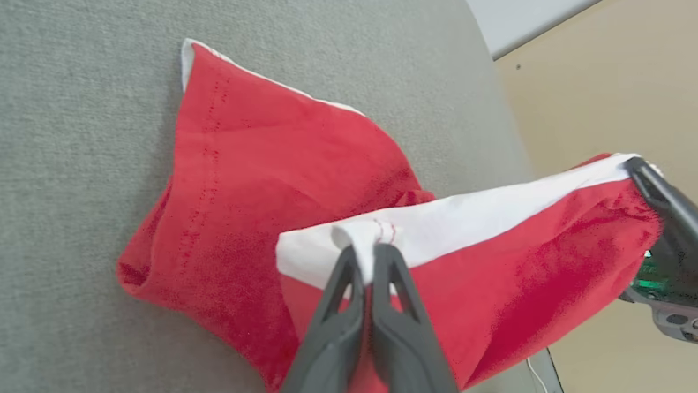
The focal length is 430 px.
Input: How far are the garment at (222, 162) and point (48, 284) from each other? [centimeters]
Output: Around 9.0 cm.
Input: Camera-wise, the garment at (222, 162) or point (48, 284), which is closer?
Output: Point (48, 284).
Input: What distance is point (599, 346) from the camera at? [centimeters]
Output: Around 97.8 cm.
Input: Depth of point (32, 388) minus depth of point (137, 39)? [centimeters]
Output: Around -7.2 cm.
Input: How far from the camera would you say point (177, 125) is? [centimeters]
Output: Around 20.9 cm.
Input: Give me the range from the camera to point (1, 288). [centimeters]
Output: Around 14.3 cm.
